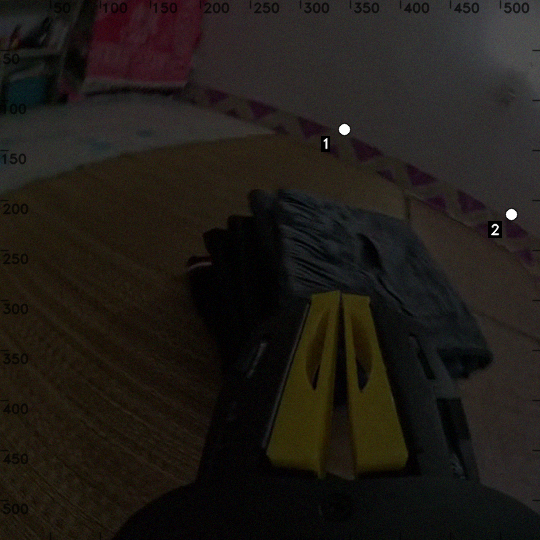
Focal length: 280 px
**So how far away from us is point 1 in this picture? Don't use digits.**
Six feet

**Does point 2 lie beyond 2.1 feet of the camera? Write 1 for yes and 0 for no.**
1

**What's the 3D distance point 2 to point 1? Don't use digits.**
Four feet

